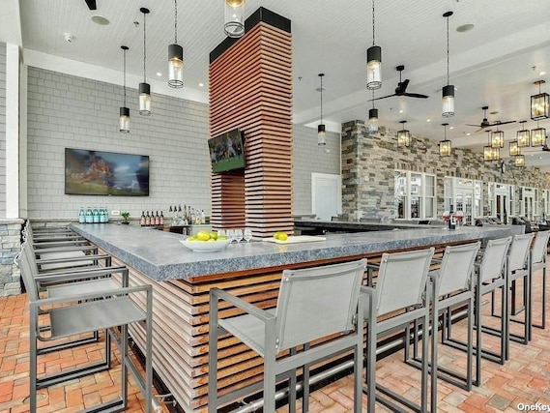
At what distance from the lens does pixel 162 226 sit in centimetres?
646

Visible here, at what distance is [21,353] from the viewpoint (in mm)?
2909

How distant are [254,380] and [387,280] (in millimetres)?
1045

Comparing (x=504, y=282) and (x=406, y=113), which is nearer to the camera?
(x=504, y=282)

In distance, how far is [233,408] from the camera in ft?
6.75

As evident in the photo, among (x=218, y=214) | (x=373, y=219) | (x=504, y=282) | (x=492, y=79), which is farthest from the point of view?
(x=373, y=219)

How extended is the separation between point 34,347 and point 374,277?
2.29 metres

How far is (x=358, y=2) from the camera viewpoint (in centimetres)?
442

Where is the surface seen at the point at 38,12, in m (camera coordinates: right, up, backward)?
(-3.26, 2.67, -4.54)

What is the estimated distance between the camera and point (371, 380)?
1.71 metres

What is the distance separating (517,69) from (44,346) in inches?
329

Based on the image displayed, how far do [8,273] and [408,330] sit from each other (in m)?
5.36

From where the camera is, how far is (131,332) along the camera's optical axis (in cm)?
287

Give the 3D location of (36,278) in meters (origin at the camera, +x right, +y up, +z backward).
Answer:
(-1.35, -0.40, -1.86)

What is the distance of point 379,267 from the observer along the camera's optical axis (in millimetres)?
2018

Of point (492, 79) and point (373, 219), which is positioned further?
point (373, 219)

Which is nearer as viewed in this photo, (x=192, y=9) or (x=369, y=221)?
(x=192, y=9)

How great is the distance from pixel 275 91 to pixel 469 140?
1095cm

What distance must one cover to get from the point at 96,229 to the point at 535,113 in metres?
7.13

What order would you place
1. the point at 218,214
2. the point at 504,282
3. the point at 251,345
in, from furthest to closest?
the point at 218,214 > the point at 504,282 > the point at 251,345

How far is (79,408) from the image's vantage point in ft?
7.00

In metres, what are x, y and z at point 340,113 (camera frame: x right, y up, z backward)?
(1.74, 2.46, -8.82)

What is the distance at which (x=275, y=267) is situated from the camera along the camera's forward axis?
7.00ft
